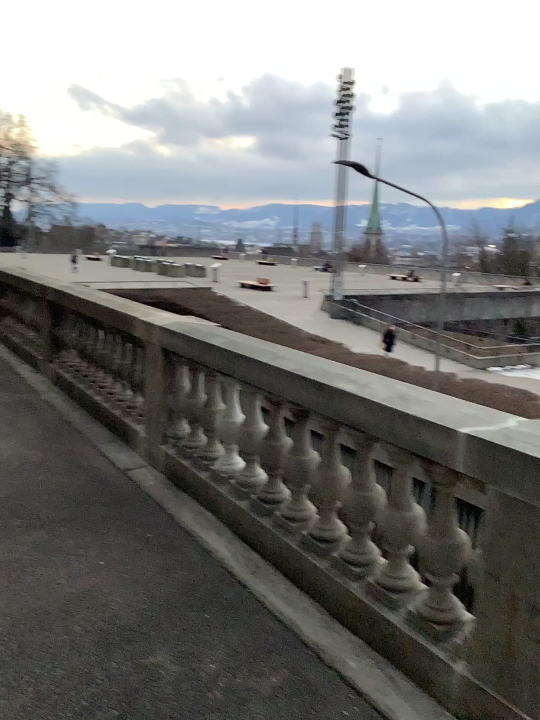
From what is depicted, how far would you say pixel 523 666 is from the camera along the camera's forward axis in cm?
228

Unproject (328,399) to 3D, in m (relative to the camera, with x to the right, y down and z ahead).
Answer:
(0.27, 0.18, 3.19)

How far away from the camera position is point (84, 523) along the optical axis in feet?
13.1

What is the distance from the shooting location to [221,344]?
4.09 m

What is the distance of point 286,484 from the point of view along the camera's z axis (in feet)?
12.3

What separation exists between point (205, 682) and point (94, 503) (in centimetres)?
184

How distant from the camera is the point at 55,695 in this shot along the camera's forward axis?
2559 mm

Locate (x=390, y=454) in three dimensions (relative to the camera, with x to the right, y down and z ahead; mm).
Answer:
(507, 399, 2922)

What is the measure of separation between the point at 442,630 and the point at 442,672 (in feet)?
0.54

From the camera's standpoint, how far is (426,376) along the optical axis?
3.06 meters

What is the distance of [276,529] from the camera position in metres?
3.71

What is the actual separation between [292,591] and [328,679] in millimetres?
644

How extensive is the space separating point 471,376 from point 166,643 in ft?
5.61

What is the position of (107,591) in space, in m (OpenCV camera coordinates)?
(-0.75, 1.07, 3.27)

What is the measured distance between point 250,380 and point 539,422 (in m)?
1.82

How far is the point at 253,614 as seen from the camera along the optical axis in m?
3.17

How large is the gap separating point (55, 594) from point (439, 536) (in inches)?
69.2

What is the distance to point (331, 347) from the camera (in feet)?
11.6
